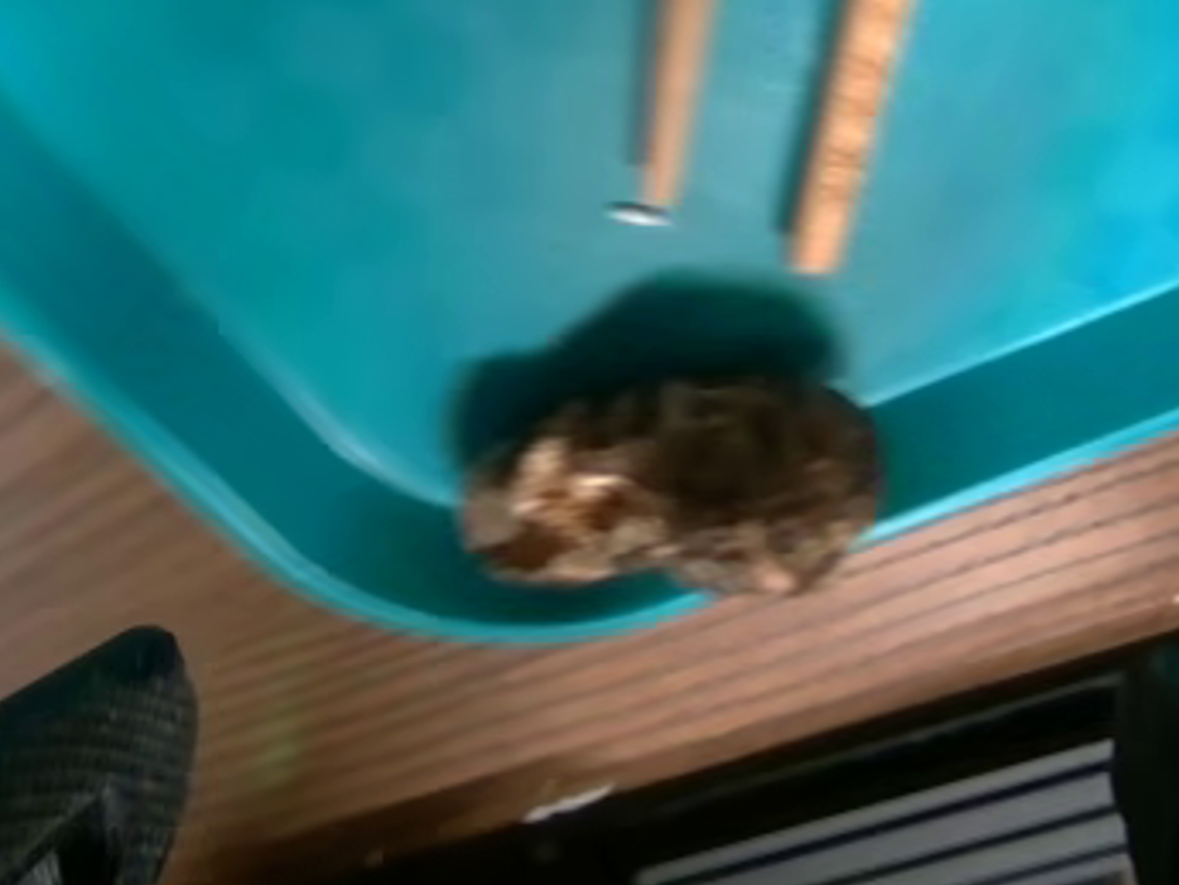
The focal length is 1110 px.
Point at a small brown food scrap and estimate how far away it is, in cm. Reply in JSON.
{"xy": [698, 480], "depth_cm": 15.0}
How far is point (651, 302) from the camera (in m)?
0.163
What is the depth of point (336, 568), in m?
0.173
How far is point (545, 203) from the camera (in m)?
0.151
